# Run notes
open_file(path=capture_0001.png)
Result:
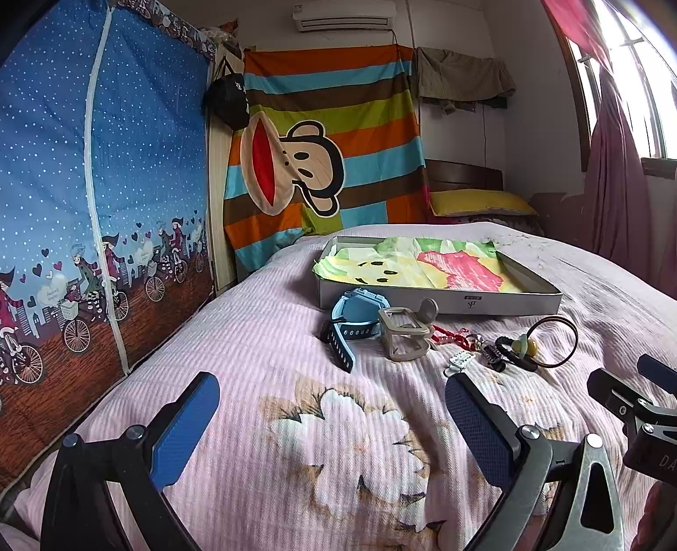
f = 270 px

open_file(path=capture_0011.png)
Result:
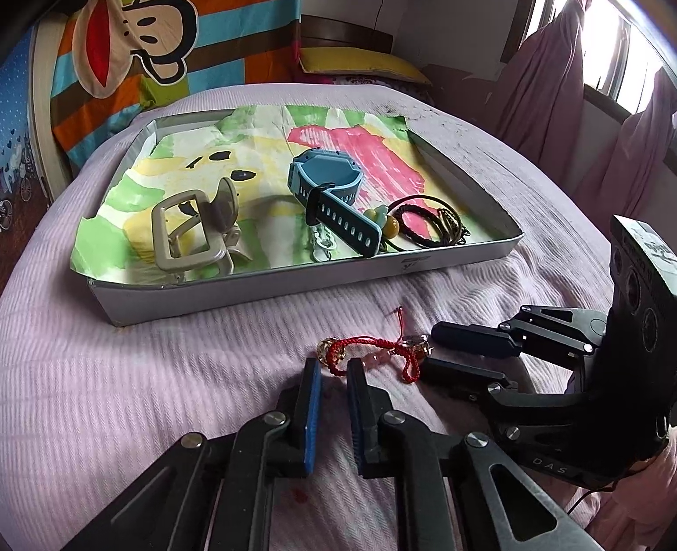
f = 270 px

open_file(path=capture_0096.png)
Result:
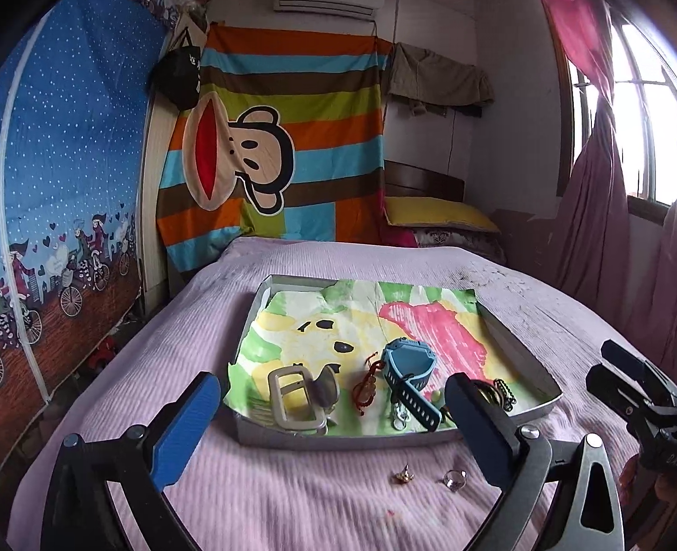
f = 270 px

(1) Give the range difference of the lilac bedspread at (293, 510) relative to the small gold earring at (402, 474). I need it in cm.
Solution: -4.4
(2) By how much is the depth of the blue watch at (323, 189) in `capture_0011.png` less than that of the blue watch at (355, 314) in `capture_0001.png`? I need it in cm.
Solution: 13.1
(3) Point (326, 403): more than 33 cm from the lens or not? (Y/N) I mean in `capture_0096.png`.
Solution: N
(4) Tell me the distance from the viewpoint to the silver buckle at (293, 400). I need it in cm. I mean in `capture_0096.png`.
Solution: 21.1
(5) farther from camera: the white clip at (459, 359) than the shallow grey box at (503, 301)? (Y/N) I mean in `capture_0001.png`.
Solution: N
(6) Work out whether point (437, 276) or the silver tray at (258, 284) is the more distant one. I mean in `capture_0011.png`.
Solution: point (437, 276)
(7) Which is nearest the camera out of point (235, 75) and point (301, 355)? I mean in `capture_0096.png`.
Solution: point (301, 355)
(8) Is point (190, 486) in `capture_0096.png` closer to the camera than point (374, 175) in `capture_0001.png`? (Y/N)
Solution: Y
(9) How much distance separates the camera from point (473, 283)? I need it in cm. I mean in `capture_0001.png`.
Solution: 40.2
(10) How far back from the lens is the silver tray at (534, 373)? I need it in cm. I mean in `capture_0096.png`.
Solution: 26.9
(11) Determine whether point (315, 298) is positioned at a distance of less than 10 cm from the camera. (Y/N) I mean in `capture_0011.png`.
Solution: N
